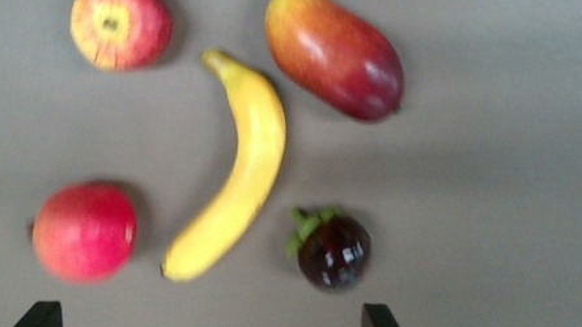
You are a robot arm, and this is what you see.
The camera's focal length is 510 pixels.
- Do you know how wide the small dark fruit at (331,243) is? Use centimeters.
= 6.4
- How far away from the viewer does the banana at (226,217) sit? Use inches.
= 15.7
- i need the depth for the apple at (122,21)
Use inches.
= 13.7
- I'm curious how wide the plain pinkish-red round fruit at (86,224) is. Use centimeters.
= 7.6
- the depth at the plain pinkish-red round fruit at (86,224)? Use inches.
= 14.8
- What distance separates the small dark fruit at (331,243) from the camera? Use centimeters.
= 38.4
